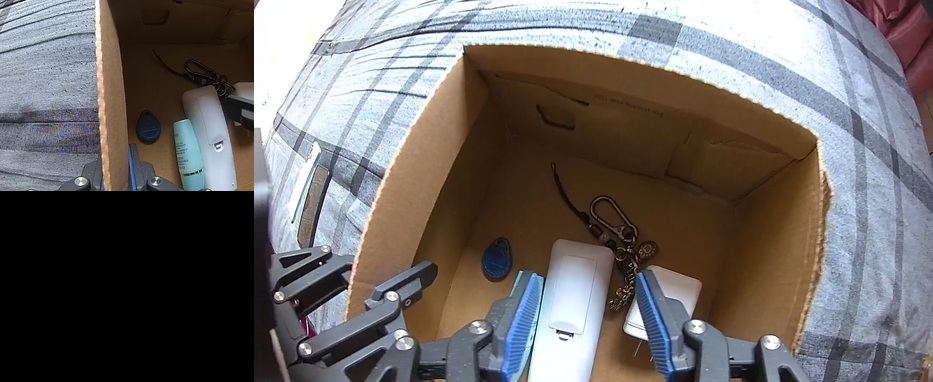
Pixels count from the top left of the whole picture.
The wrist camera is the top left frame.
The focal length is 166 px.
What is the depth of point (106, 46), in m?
0.092
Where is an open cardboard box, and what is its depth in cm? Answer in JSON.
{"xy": [108, 81], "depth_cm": 8.7}
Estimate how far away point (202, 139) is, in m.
0.157
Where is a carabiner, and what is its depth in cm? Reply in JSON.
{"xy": [202, 74], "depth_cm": 18.8}
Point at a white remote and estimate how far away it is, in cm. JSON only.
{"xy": [211, 132], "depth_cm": 15.4}
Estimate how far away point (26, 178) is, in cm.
18.0
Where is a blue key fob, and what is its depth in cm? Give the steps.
Position in the image: (148, 127)
Endpoints: (148, 110), (148, 144)
Size in pixels = 144 − 110 = 34 px
Real size ≈ 3.7 cm
Distance from the camera = focal length × real size ÷ size in pixels = 166 × 3.7 ÷ 34 = 18.1 cm
